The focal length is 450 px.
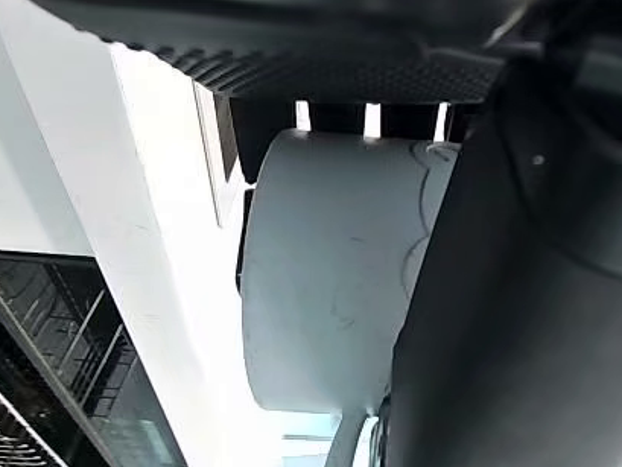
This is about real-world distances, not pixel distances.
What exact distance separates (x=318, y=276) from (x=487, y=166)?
0.05 meters

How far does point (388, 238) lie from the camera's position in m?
0.09

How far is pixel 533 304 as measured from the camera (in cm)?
4.5

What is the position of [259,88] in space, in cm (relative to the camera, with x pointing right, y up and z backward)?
(-0.9, 2.5, -8.1)

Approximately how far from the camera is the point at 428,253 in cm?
6.3

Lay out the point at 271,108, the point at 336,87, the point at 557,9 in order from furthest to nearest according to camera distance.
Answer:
the point at 271,108, the point at 336,87, the point at 557,9

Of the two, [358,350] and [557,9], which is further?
[358,350]

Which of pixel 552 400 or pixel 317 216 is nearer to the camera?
pixel 552 400

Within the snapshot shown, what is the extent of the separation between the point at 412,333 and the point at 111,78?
192mm

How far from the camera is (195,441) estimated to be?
1.506 feet

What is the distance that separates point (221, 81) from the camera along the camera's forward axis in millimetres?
79

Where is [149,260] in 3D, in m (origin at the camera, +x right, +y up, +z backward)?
(-0.093, -0.016, -0.283)

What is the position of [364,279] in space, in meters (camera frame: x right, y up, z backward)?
(0.010, -0.009, -0.085)

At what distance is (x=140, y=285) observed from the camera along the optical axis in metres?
0.30

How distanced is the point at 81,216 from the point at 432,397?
0.815 ft

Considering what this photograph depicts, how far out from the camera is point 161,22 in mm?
51

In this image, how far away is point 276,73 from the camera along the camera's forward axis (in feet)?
0.24

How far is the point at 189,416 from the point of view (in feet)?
1.39

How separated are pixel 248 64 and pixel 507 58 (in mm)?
38

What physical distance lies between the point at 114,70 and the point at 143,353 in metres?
0.22

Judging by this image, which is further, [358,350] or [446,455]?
[358,350]

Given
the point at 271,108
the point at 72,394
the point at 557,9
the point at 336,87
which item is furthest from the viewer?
the point at 72,394

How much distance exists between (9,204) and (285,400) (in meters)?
0.29
